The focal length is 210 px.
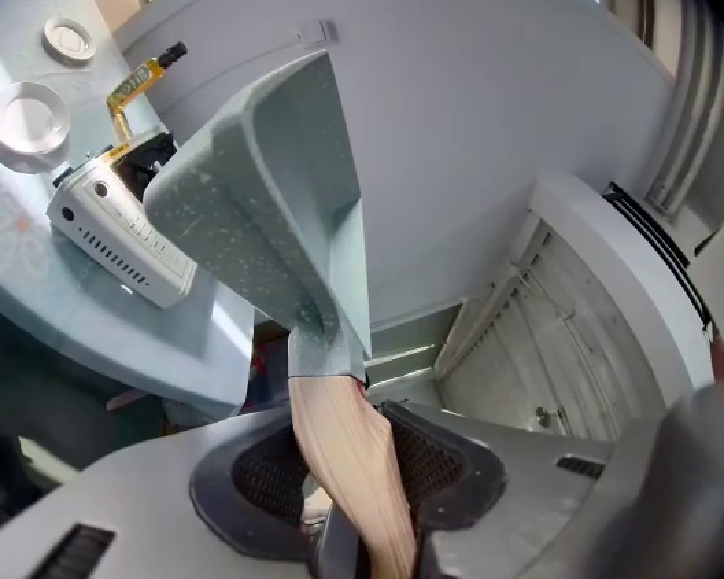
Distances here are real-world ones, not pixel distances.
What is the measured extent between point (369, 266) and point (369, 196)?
18.19 inches

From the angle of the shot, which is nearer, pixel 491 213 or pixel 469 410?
pixel 491 213

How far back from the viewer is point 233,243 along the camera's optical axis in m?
0.06

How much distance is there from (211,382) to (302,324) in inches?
15.90

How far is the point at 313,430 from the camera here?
0.07 metres

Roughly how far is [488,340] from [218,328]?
10.131 ft

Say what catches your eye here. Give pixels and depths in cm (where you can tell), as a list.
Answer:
- wooden handle (353, 468): 6.2 cm
- stove (121, 225)
- pan (270, 190)

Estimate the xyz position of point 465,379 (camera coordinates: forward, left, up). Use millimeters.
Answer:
(3625, -2050, -1723)

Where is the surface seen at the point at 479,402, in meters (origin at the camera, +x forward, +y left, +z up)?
(3.154, -2.137, -1.987)

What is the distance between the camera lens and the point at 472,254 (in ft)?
4.82

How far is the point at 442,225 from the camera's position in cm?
116.8

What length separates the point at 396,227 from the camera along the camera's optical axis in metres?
1.09

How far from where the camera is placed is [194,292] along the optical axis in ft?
1.21

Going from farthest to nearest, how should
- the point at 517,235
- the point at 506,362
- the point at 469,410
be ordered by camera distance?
the point at 469,410
the point at 506,362
the point at 517,235

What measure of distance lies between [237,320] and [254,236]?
54.6 centimetres

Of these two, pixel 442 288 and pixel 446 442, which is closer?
pixel 446 442

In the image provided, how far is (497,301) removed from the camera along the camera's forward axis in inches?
78.12

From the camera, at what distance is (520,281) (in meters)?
1.78
